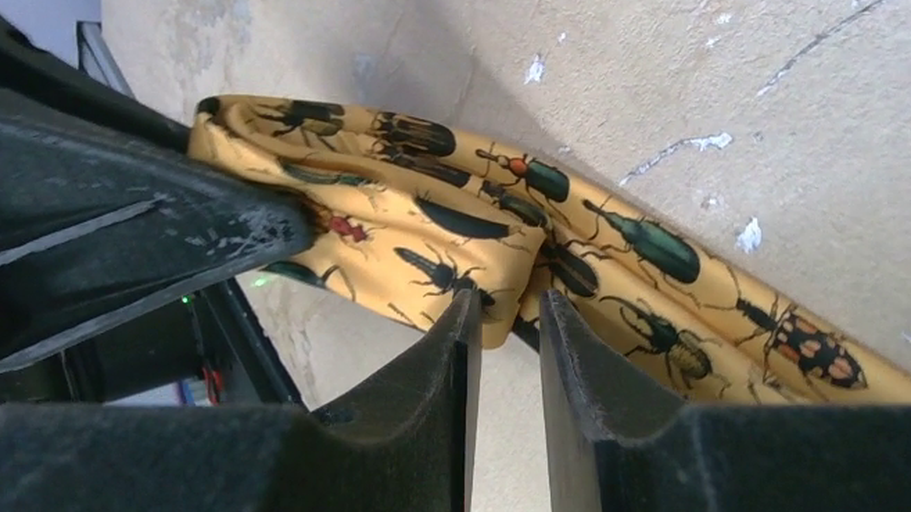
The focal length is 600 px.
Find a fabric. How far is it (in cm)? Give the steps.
Location: (449, 214)
Opposite edges: (211, 164), (878, 355)
Size in the image = √((878 − 211)² + (355 − 164)²) = 694 px
Real size ≈ 15.2 cm
Depth = focal length × real size / size in the image = 600 × 15.2 / 694 = 13.1 cm
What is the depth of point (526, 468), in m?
0.195
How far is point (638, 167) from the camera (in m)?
0.143
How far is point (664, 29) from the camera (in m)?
0.132
